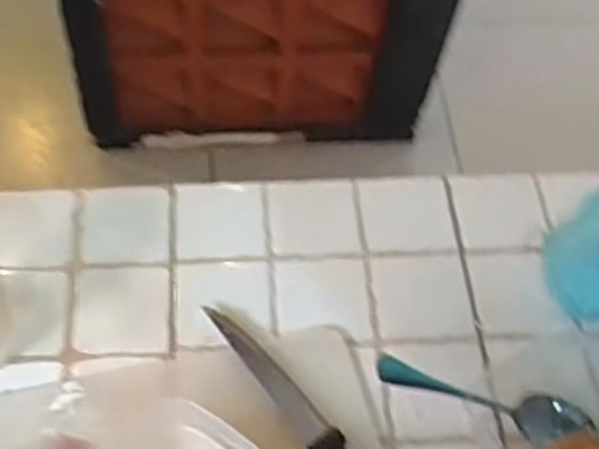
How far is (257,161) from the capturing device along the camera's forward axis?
189.0 centimetres

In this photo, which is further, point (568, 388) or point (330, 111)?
point (330, 111)

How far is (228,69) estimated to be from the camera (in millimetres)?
1703

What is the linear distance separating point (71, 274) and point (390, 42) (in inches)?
45.97

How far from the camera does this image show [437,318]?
637 mm

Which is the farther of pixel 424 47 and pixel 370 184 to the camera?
pixel 424 47

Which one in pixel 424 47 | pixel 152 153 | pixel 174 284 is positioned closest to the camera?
pixel 174 284

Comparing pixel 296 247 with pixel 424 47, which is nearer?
pixel 296 247

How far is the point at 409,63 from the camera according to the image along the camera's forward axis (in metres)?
1.697

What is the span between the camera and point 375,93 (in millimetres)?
1768

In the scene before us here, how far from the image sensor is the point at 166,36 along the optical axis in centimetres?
159.7

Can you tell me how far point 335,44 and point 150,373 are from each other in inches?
47.38

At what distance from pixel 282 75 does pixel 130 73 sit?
1.095ft

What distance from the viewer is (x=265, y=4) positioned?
5.102ft

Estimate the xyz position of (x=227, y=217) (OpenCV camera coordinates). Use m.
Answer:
(-0.064, -0.006, 0.674)

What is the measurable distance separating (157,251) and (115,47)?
1.070 metres

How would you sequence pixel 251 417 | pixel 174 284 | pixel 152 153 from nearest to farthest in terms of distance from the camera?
pixel 251 417 → pixel 174 284 → pixel 152 153

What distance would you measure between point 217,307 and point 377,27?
1.133 meters

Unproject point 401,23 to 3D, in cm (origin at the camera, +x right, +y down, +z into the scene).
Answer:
(20.5, -40.9, 161.8)

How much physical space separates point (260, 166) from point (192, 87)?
0.275 meters

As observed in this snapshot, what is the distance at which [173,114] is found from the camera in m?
1.776

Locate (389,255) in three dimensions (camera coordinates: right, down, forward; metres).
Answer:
(0.077, 0.027, 0.665)

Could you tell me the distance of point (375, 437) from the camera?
569mm
